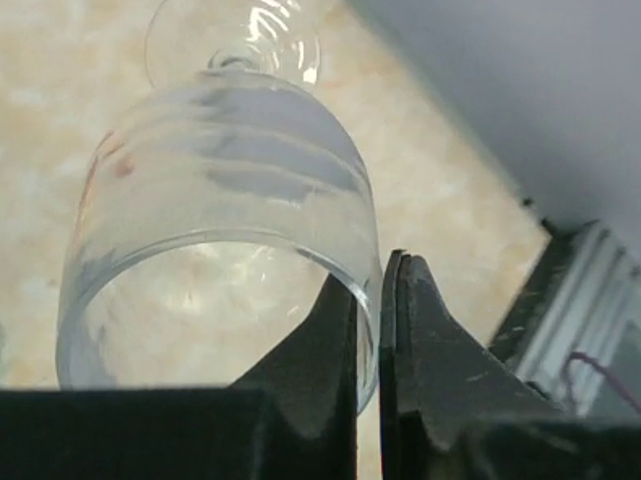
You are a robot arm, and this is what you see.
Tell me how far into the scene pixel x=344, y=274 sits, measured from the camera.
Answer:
5.2 in.
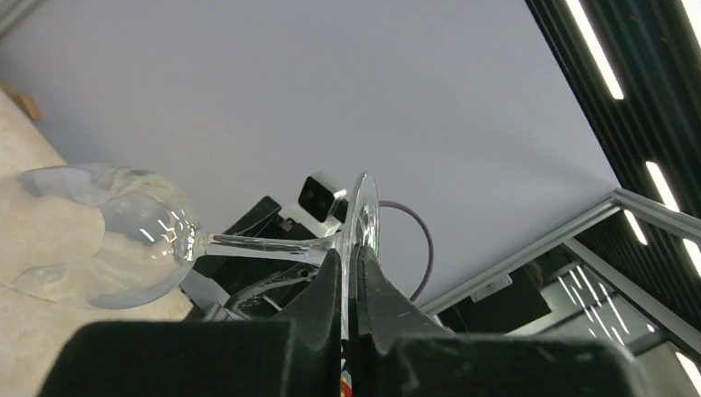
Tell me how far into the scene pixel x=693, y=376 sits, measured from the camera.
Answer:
144.6 in.
